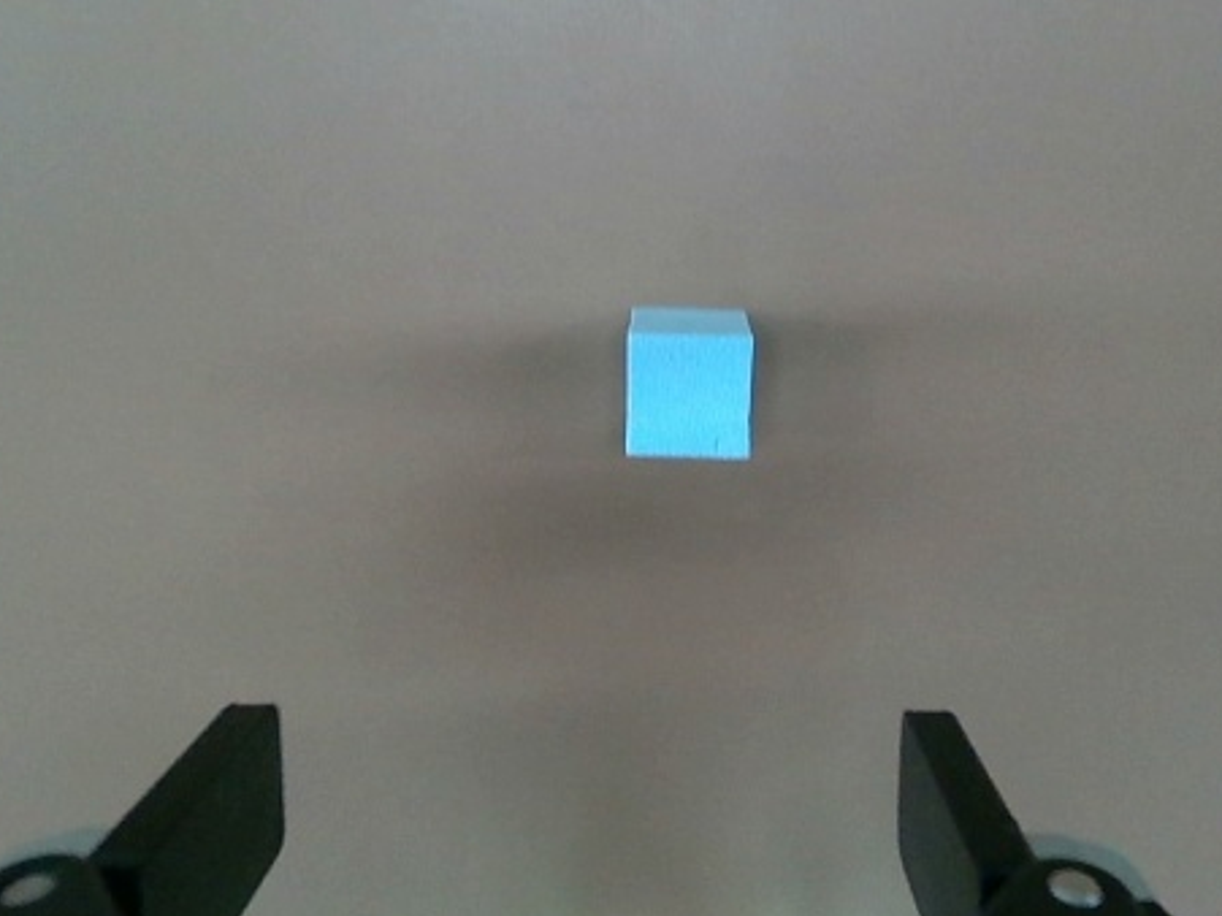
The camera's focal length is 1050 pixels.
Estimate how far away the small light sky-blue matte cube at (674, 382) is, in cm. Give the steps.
Actual size: about 5.8 cm
Endpoints: (626, 381), (747, 384)
Apparent size = sqrt((747 - 626)^2 + (384 - 381)^2) = 121 px
Distance from the camera = focal length * actual size / apparent size = 1050 * 5.8 / 121 = 50.3 cm
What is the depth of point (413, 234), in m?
0.54
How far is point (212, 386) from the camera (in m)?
0.56
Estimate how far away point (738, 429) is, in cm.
51.3
